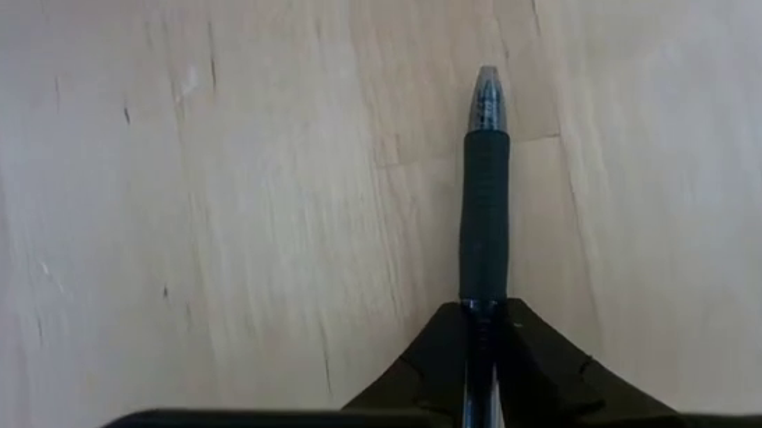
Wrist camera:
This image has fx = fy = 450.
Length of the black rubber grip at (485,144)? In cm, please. approx. 3.2 cm
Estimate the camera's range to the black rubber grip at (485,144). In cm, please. approx. 8.6 cm
